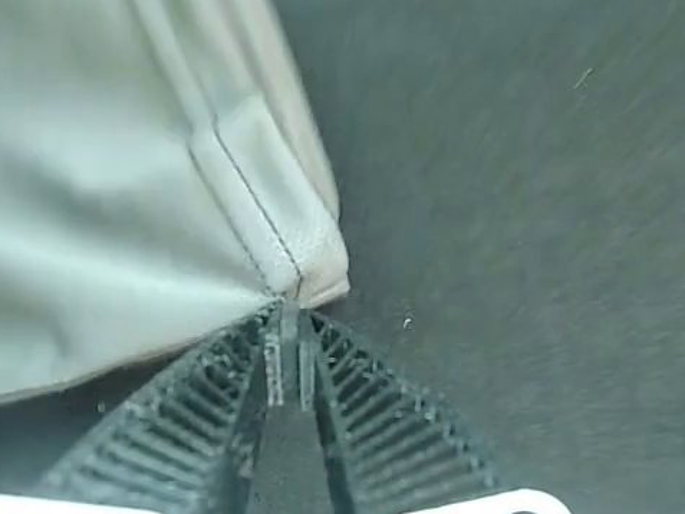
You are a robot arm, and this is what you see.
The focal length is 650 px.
Prompt: Is the spot at pixel (500, 402) nearer the camera than the grey shirt located at (49, 157), or is it the reverse?
A: the spot at pixel (500, 402)
B: the grey shirt located at (49, 157)
Response: B: the grey shirt located at (49, 157)

Prompt: please estimate depth for the spot at pixel (345, 109)
A: 2.7 in
B: 6.7 in
C: 4.2 in
Response: B: 6.7 in

Prompt: Camera-to-spot at pixel (376, 33) range?
A: 14.3 in
B: 6.5 in
Response: B: 6.5 in

Prompt: When you look at this photo, can you tell me which of the two, the spot at pixel (108, 338) or the spot at pixel (477, 353), is positioned farther away from the camera that took it?
A: the spot at pixel (477, 353)
B: the spot at pixel (108, 338)
Response: A: the spot at pixel (477, 353)

Prompt: Estimate how far the spot at pixel (477, 353) lies from the grey shirt located at (49, 157) in the physical scene.
A: 4.9 in
B: 1.7 in
C: 3.4 in
D: 2.4 in
Response: A: 4.9 in

Prompt: Report the depth value at the spot at pixel (106, 338).
A: 5.8 in
B: 4.0 in
Response: A: 5.8 in

